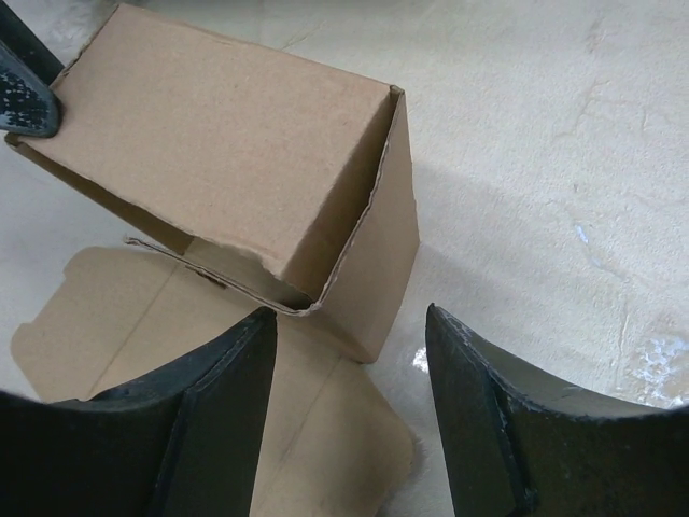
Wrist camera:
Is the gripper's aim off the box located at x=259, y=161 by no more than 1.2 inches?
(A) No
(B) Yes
(A)
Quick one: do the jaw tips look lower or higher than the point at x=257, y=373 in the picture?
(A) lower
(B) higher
(B)
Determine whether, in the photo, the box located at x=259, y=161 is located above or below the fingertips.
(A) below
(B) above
(B)
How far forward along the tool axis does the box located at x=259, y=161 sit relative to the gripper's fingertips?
0.8 centimeters
